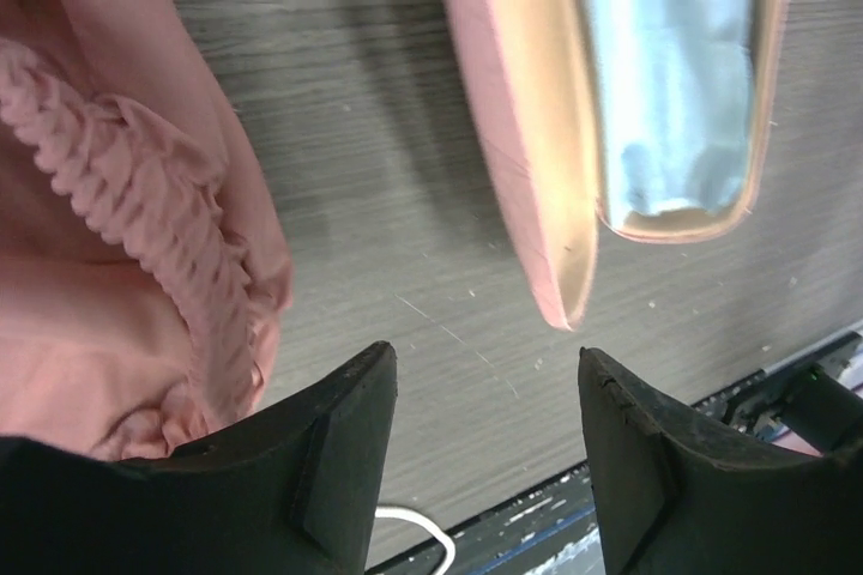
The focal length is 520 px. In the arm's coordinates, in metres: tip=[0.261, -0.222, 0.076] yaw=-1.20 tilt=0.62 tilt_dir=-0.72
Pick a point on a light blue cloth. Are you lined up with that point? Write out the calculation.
Light blue cloth: pixel (671, 54)
Spot straight below the gripper: (400, 263)
Gap right in the image ≈ 0.096 m
Gap up in the image ≈ 0.067 m
Image right, in the arm's axes = (cos(yaw), sin(yaw)) = (cos(-1.20), sin(-1.20)) = (0.362, -0.932)
Image up, in the arm's axes = (-sin(yaw), cos(yaw)) = (0.932, 0.362)
Move = gap right × image right + gap up × image up = 0.096 × (0.362, -0.932) + 0.067 × (0.932, 0.362) = (0.097, -0.065) m
Goal = tip + move = (0.261, -0.222) + (0.097, -0.065) = (0.358, -0.287) m
Length of the move = √(0.097² + (-0.065)²) = 0.117 m
Lined up (within 0.02 m)? 0.117 ≥ 0.02, so no
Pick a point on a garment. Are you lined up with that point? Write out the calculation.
Garment: pixel (160, 228)
Spot straight below the gripper: (400, 263)
Gap right in the image ≈ -0.065 m
Gap up in the image ≈ 0.055 m
Image right, in the arm's axes = (cos(yaw), sin(yaw)) = (cos(-1.20), sin(-1.20)) = (0.362, -0.932)
Image up, in the arm's axes = (-sin(yaw), cos(yaw)) = (0.932, 0.362)
Move = gap right × image right + gap up × image up = -0.065 × (0.362, -0.932) + 0.055 × (0.932, 0.362) = (0.028, 0.080) m
Goal = tip + move = (0.261, -0.222) + (0.028, 0.080) = (0.289, -0.142) m
Length of the move = √(0.028² + 0.080²) = 0.085 m
Lined up (within 0.02 m)? 0.085 ≥ 0.02, so no
